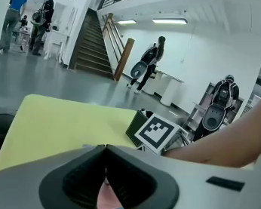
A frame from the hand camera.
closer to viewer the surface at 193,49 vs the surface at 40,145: The surface at 40,145
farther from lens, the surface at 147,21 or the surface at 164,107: The surface at 147,21
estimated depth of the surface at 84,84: 1.9 meters
